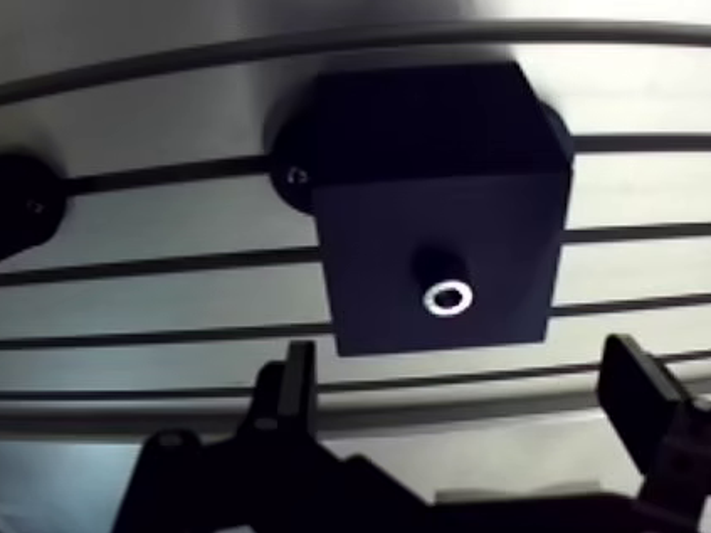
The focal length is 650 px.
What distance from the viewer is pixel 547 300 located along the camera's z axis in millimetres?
208

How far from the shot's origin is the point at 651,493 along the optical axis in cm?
9.4

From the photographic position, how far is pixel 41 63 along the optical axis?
8.58 inches

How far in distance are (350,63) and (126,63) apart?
8.6 cm

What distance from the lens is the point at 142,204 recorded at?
268 millimetres

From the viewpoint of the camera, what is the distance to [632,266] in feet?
0.970

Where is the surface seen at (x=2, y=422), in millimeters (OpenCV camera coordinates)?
(-240, 105, 383)

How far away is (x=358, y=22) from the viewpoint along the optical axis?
0.214 meters

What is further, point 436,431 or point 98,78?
point 436,431

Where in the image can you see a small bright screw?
[296,174]

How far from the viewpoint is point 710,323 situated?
12.84 inches

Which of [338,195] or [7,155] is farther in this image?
[7,155]

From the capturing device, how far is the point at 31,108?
0.760ft

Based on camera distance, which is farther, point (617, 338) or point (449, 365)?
point (449, 365)

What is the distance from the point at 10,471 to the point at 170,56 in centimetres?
35.0

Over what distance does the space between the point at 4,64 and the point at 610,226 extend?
26.7 centimetres

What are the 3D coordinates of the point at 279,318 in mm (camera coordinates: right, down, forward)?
(-37, 26, 318)

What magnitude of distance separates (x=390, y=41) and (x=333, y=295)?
0.094 meters
